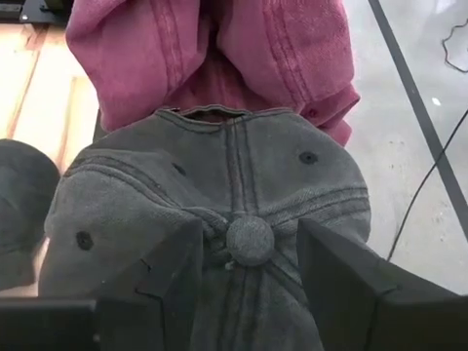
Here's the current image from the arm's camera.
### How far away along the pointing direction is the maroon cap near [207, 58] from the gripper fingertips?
~139 mm

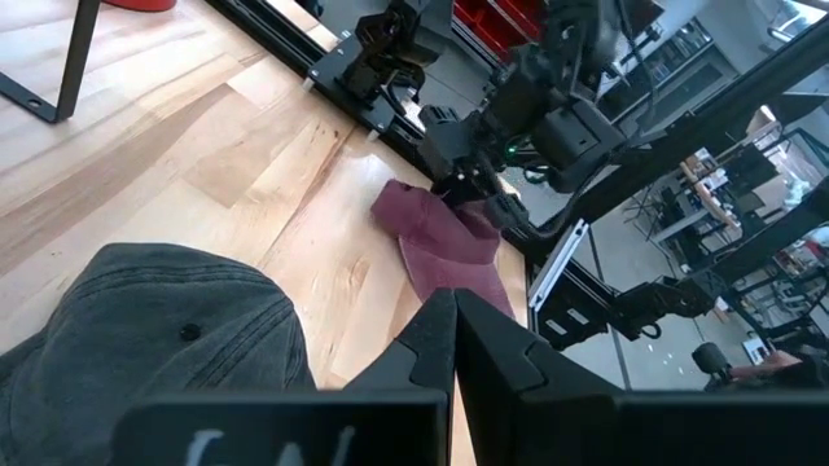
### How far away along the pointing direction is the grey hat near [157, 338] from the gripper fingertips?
~81 mm

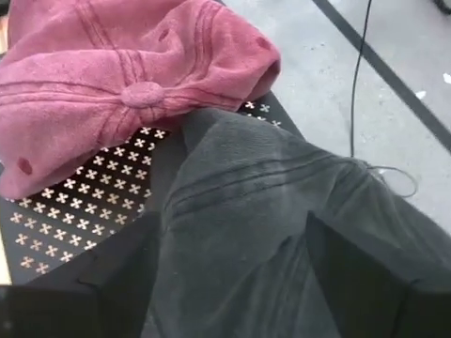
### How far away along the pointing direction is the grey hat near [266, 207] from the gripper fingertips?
~27 mm

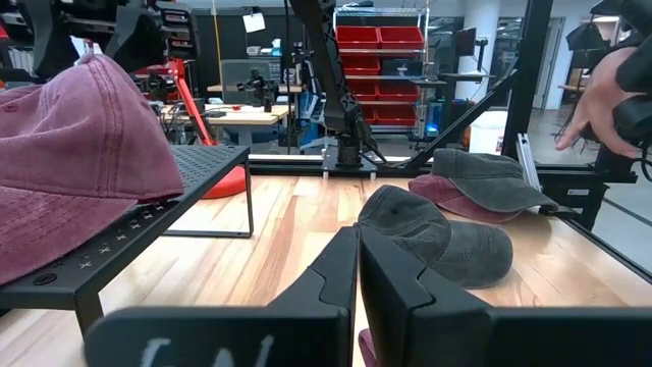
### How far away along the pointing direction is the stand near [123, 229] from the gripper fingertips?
~108 mm

